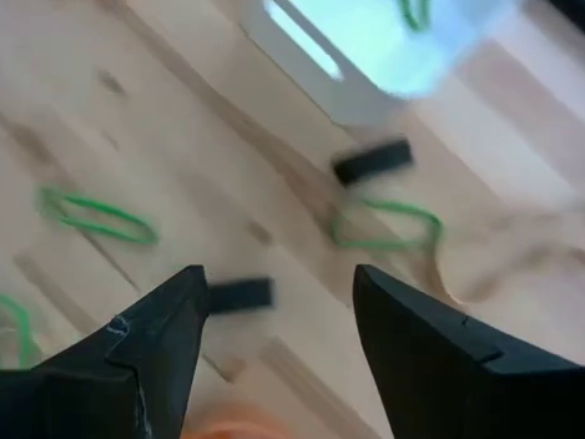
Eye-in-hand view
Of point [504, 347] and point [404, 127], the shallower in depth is point [504, 347].
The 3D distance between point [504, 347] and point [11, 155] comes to 0.291 meters.
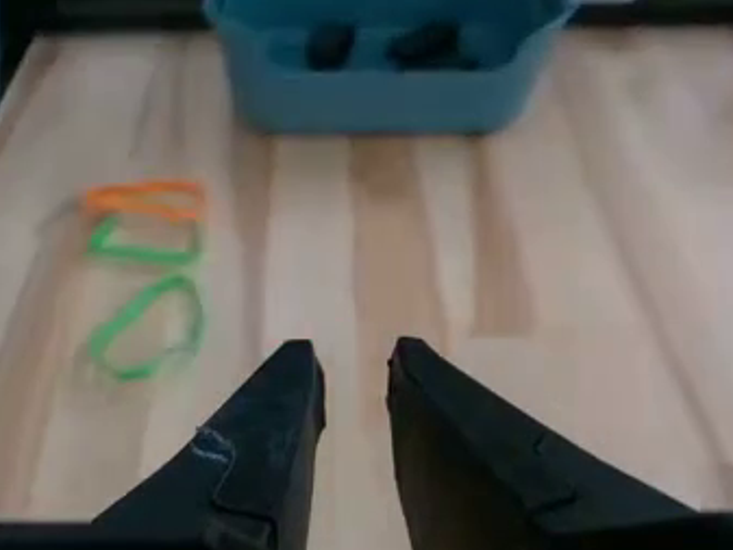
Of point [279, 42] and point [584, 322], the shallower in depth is point [584, 322].
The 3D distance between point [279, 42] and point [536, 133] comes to 0.188 meters.
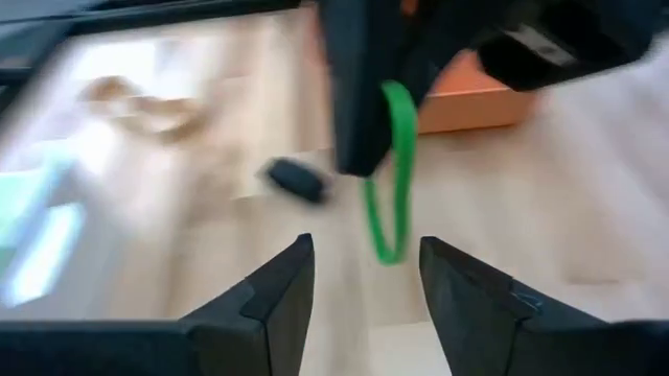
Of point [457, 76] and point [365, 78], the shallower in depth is point [365, 78].
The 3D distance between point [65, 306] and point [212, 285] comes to 0.083 meters.
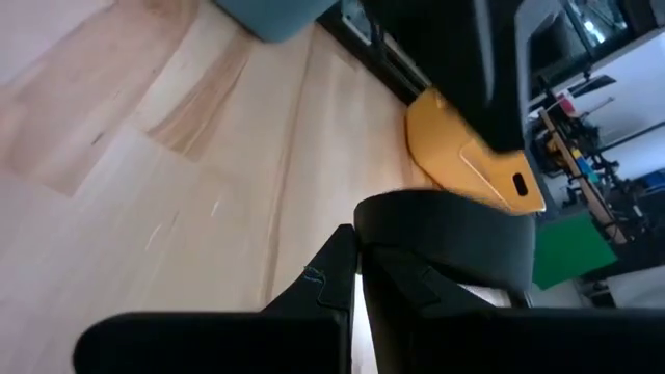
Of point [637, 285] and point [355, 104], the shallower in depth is point [355, 104].
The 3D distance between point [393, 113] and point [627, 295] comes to 4.159 meters.
